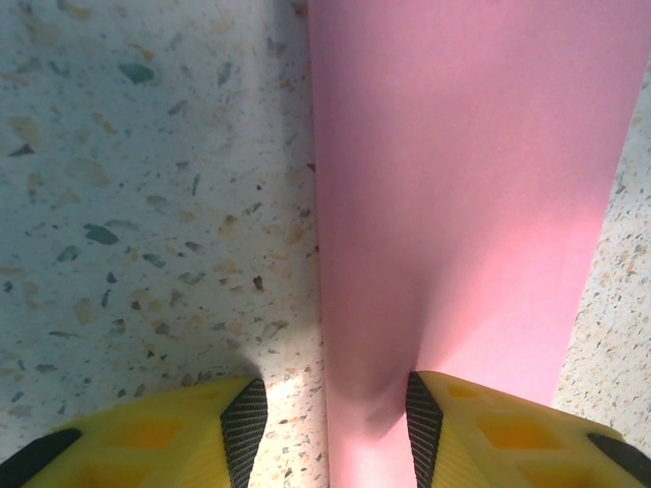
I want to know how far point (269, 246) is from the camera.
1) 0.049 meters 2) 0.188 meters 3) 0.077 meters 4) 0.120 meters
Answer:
3)
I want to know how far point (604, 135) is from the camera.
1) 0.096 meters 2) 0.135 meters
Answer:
1)
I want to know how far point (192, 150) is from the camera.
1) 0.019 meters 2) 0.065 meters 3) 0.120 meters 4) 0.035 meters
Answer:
2)
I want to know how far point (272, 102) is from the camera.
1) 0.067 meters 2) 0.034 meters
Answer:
1)
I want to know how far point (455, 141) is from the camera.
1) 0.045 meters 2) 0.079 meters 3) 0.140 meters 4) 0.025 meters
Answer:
2)
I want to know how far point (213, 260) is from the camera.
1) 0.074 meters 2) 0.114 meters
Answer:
1)
